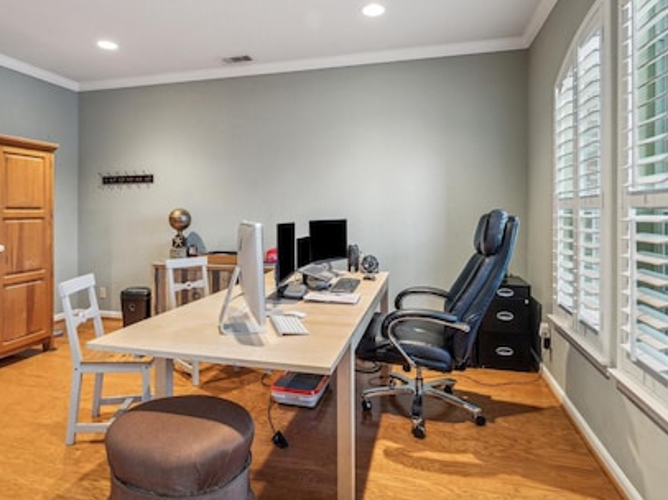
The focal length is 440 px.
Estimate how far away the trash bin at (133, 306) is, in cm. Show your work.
Opposite edges: (131, 286), (131, 324)
Actual span ≈ 38.4 cm
Span in the image = 324 - 286 = 38 px
Distance from the camera = focal length * actual span / span in the image = 440 * 38.4 / 38 = 444.6 cm
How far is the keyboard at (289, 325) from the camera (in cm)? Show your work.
Opposite edges: (269, 316), (309, 332)
Actual span ≈ 18.9 cm
Span in the image = sqrt((309 - 269)^2 + (332 - 316)^2) = 43 px
Distance from the camera = focal length * actual span / span in the image = 440 * 18.9 / 43 = 193.4 cm
